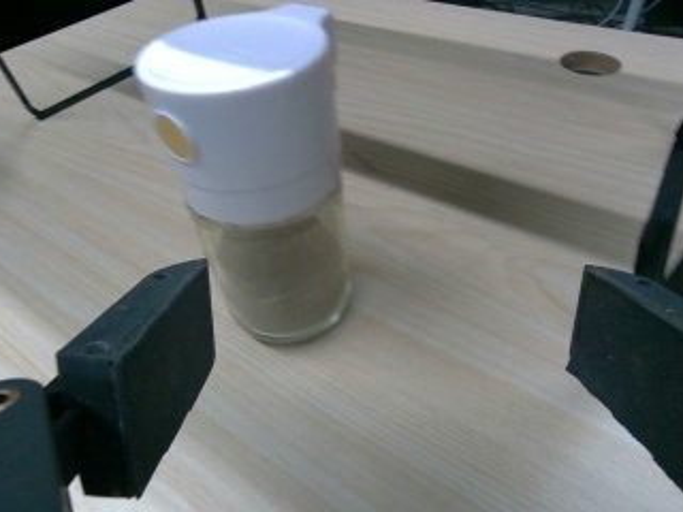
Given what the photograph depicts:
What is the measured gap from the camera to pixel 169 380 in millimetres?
78

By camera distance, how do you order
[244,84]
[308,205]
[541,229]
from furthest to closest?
[541,229] → [308,205] → [244,84]

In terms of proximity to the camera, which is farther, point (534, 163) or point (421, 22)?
point (421, 22)

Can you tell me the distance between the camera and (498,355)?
209 millimetres

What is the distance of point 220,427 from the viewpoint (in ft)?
0.635

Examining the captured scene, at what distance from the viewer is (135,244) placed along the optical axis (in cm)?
27.4

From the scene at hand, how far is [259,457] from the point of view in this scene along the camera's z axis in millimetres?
184

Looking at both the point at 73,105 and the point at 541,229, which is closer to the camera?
the point at 541,229

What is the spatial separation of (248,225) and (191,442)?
95 millimetres

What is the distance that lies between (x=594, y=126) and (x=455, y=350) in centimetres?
21.9

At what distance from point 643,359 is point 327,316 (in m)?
0.149

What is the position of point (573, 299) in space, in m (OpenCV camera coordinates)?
(0.115, 0.022, 0.226)

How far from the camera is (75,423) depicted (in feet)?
0.210

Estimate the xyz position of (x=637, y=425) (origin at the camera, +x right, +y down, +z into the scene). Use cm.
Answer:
(5.2, 3.0, 7.9)

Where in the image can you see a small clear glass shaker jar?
(263, 180)

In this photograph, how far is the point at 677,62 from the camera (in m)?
0.385

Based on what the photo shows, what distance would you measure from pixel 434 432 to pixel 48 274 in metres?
0.224

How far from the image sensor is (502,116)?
34.5 cm
